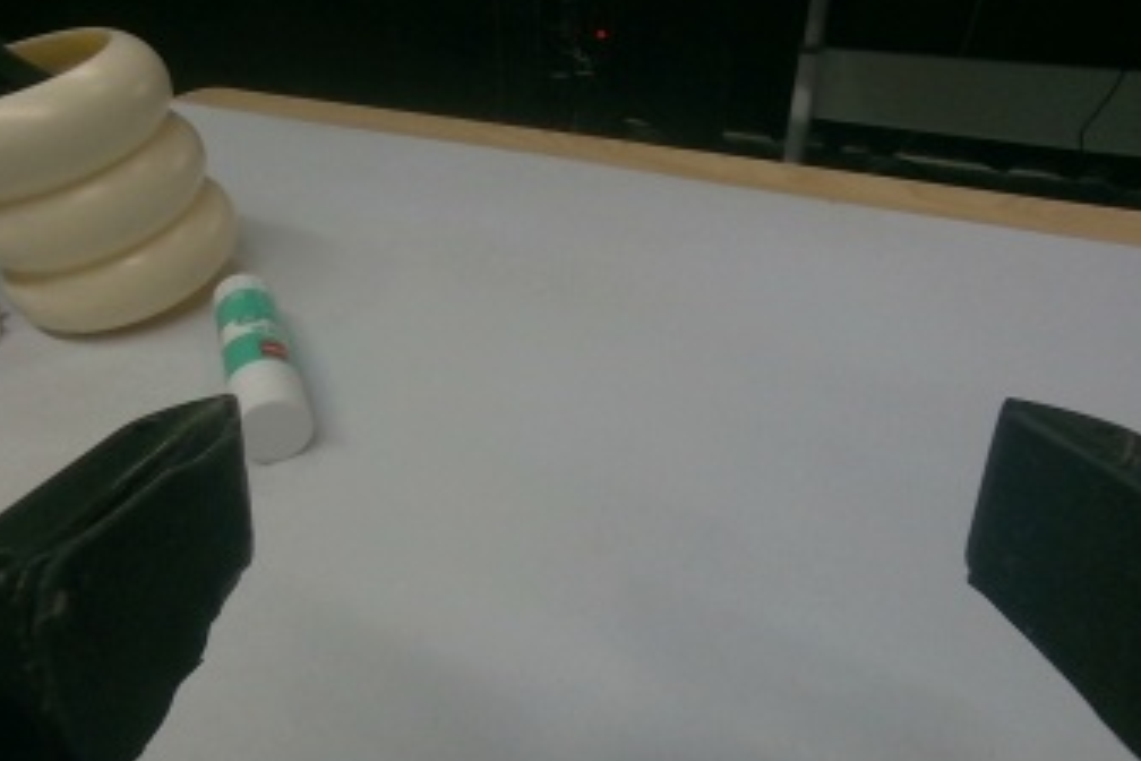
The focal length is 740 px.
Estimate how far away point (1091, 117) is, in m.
1.380
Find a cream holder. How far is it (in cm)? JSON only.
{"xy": [59, 164], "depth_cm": 27.1}
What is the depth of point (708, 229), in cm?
37.6
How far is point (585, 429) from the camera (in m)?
0.257
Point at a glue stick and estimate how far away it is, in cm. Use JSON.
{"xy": [259, 372], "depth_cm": 25.0}
